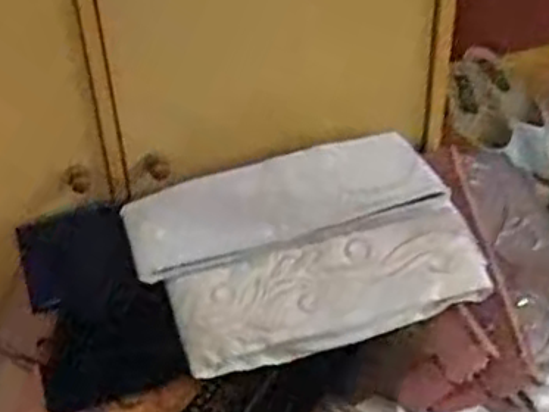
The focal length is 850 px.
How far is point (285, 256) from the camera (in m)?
0.730
